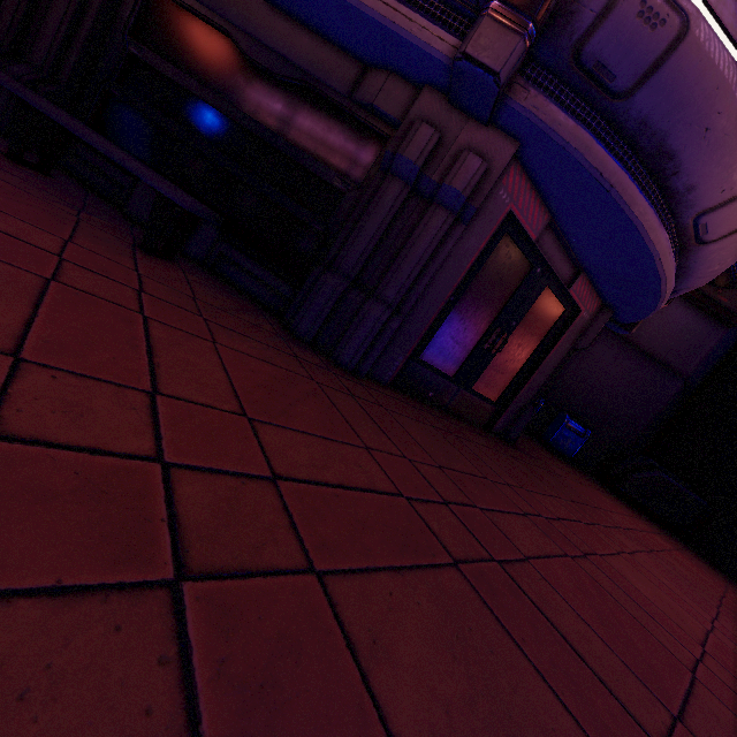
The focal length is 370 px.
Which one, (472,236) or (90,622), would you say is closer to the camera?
(90,622)

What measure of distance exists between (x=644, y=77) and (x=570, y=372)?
999 centimetres

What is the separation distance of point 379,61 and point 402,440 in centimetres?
400

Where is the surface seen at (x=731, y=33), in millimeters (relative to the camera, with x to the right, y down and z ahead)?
(2979, -2743, 3021)

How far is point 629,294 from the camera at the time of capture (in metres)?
5.43

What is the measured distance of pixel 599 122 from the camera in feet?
11.4

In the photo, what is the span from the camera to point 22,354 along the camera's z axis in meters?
1.29

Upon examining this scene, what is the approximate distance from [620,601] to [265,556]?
9.63ft

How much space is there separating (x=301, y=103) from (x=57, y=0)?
9.71 feet

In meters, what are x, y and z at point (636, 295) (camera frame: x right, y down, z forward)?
(3.87, -1.06, 5.32)

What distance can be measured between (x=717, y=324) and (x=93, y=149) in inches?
611

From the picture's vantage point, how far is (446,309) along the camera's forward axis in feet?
15.5

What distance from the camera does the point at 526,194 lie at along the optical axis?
434 cm

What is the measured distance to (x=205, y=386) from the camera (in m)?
1.88

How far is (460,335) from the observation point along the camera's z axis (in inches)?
203

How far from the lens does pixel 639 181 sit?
12.3 ft

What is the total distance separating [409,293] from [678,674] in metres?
3.63

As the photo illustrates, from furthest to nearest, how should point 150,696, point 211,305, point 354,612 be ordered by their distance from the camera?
point 211,305 > point 354,612 > point 150,696

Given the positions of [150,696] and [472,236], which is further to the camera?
[472,236]

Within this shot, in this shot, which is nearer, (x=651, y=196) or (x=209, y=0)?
(x=651, y=196)

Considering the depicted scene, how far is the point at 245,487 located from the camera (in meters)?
1.37

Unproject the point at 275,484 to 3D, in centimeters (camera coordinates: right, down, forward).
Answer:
(-38, 47, 150)

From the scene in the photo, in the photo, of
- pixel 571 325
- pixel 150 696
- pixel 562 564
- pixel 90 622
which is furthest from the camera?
pixel 571 325
